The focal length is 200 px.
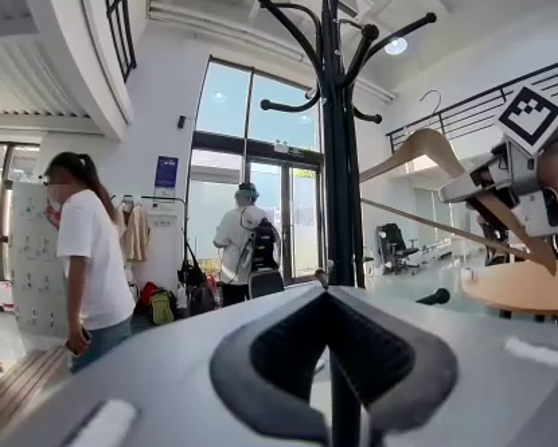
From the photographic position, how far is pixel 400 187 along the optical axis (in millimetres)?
4983

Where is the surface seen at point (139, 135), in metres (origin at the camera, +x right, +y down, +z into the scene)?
(-2.230, -1.249, 2.769)

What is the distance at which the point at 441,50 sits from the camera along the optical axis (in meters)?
2.765

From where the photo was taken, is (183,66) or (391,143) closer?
(183,66)

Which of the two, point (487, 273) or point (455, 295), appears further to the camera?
point (455, 295)

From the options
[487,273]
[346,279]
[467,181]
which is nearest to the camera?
[467,181]

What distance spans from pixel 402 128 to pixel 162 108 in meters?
5.460

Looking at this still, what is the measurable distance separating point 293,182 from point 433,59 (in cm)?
475.2

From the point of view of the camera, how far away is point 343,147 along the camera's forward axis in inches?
11.56

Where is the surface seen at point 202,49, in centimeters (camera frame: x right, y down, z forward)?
(-169.3, -328.6, 309.4)

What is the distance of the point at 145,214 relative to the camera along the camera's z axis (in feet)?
9.165

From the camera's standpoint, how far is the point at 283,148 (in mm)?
3945

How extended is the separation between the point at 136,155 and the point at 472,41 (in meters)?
7.114

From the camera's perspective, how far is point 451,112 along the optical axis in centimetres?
305.1

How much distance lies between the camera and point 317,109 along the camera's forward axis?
14.404 feet

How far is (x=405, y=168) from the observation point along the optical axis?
14.099 feet

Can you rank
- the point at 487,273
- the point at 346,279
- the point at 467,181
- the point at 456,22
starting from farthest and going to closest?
the point at 456,22 → the point at 487,273 → the point at 346,279 → the point at 467,181

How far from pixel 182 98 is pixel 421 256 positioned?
266.84 inches

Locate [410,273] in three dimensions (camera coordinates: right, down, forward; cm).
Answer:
(293.7, 127.6, 406.2)

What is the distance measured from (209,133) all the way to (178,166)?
862 mm

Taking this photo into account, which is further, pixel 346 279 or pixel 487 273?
pixel 487 273

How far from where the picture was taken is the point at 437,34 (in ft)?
8.778

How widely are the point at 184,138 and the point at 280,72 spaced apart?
8.610 ft
